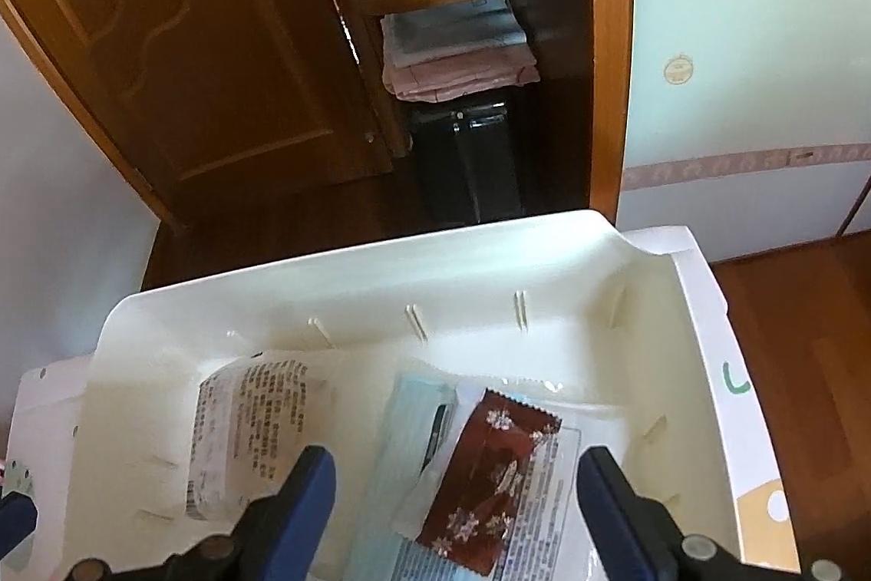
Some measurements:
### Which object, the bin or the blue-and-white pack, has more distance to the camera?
bin

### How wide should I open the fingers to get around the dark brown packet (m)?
0.034

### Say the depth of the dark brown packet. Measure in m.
0.195

